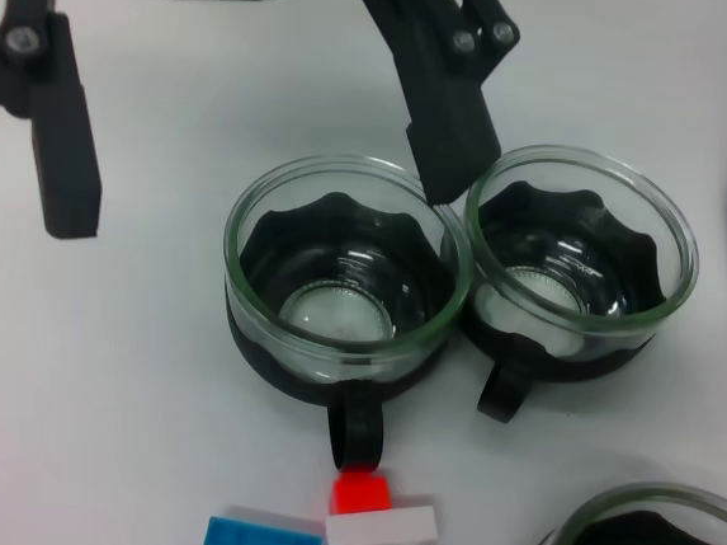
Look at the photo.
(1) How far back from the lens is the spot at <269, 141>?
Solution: Roughly 0.321 m.
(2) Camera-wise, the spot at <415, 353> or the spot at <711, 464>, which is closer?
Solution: the spot at <415, 353>
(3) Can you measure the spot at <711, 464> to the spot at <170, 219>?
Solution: roughly 0.208 m
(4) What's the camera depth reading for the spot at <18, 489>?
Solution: About 0.222 m from the camera.
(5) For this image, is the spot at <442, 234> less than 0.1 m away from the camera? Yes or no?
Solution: no
